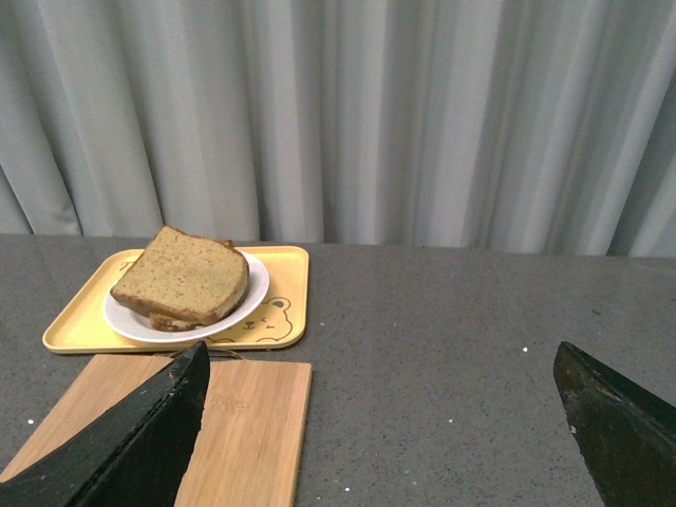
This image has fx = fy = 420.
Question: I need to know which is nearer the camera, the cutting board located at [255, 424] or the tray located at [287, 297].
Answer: the cutting board

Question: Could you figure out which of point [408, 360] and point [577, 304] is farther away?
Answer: point [577, 304]

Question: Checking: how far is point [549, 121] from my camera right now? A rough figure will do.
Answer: 60 cm

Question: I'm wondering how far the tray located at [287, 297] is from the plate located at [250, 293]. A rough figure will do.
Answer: 6 cm

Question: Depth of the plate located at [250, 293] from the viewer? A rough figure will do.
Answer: 54 cm

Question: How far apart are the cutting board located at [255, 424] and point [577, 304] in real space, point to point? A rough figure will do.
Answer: 45 cm

